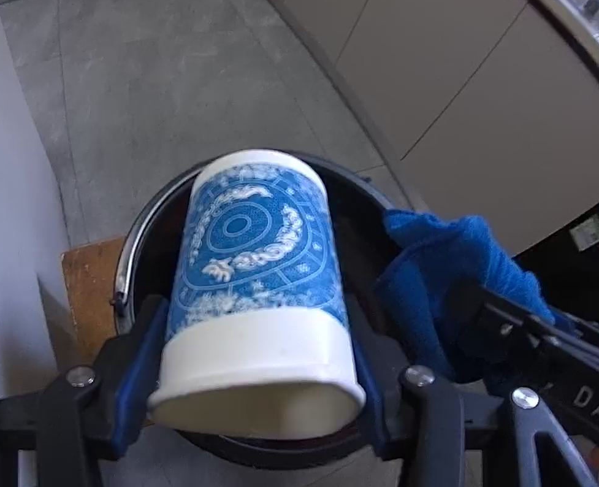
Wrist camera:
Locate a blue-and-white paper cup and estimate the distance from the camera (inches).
(259, 276), 3.5 inches
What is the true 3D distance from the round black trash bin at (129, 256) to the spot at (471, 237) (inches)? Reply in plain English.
The estimated distance from the spot at (471, 237) to the round black trash bin at (129, 256) is 8.1 inches.
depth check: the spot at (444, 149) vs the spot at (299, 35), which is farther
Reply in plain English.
Seen from the camera, of the spot at (444, 149) and the spot at (299, 35) the further one is the spot at (299, 35).
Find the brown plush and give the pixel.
I don't see any brown plush in this image.
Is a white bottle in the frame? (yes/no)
No.
